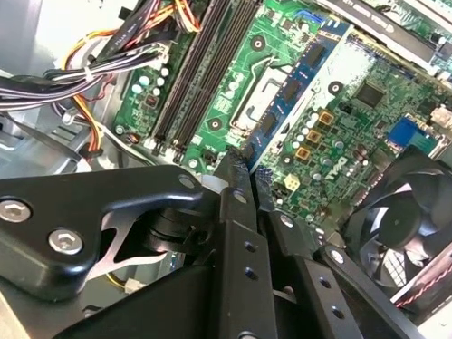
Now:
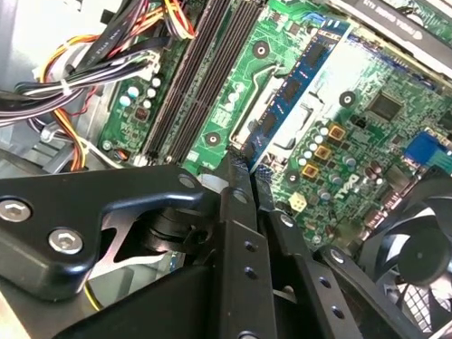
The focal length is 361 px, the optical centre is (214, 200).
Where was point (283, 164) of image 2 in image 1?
[278, 147]
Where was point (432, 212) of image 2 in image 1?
[409, 187]
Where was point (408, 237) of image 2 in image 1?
[387, 208]
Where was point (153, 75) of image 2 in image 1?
[162, 65]
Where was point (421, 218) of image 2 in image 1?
[400, 193]
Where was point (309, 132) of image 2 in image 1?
[301, 118]
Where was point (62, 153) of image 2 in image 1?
[79, 137]
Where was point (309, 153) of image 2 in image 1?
[301, 137]
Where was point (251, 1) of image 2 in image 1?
[249, 0]
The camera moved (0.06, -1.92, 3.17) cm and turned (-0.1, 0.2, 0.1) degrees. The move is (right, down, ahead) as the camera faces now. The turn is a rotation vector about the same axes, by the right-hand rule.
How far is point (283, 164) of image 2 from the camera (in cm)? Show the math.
In image 1: (278, 147)
Lens distortion: small
Without the rotation = (278, 147) rotated by (0.1, -0.2, -0.1) degrees = (277, 146)
Parallax in y = 146 - 164 = -18 px
Pixels from centre = 146 - 200 = -54 px
Depth = (focal length × move down - pixels from centre × move ahead) / parallax = (361 × (-1.92) - (-54) × 3.17) / (-18) = (-693.12 - (-171.18)) / (-18) = -521.94 / (-18) = 29.0 cm
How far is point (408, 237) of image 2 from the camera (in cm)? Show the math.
In image 1: (387, 208)
Lens distortion: small
Without the rotation = (387, 208) rotated by (0.1, -0.2, -0.1) degrees = (385, 207)
Parallax in y = 207 - 237 = -30 px
Pixels from centre = 207 - 200 = 7 px
Depth = (focal length × move down - pixels from centre × move ahead) / parallax = (361 × (-1.92) - 7 × 3.17) / (-30) = (-693.12 - 22.19) / (-30) = -715.31 / (-30) = 23.8 cm
